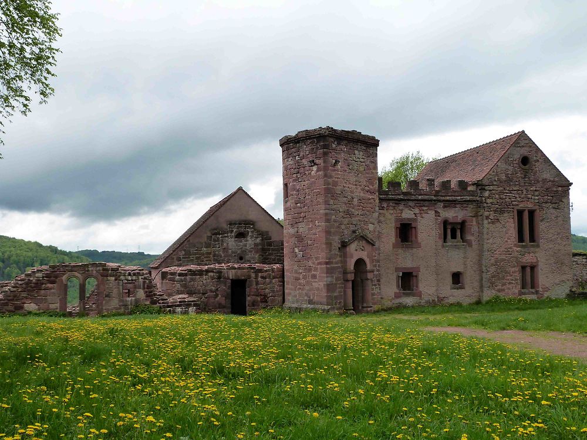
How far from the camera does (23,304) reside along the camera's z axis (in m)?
19.0

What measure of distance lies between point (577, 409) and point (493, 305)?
1872 cm

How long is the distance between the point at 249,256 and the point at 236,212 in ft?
8.00

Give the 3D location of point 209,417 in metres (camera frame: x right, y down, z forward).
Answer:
(-0.99, 2.33, 5.95)

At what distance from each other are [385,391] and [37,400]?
456cm

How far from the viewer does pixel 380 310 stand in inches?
904

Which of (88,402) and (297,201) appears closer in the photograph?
(88,402)

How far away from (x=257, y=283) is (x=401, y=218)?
7.64 meters

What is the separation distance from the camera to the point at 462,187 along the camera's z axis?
84.4 feet

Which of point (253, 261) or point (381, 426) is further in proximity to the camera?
point (253, 261)

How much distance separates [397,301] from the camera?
23688 millimetres

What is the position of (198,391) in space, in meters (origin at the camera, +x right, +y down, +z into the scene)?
(-1.29, 2.32, 6.84)

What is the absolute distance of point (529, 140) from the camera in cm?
2658

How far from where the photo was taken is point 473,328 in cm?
1633

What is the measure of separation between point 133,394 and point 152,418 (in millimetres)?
1253

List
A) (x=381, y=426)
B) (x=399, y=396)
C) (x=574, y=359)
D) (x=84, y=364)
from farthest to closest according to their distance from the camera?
(x=574, y=359)
(x=84, y=364)
(x=399, y=396)
(x=381, y=426)

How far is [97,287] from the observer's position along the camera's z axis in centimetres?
1977

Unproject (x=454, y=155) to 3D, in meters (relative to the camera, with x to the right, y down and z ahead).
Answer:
(9.78, -3.92, 30.72)

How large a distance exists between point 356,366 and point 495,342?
5127mm

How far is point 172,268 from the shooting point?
869 inches

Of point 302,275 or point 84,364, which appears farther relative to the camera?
point 302,275

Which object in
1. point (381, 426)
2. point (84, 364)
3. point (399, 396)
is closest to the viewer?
point (381, 426)

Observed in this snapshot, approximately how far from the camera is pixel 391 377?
784 centimetres
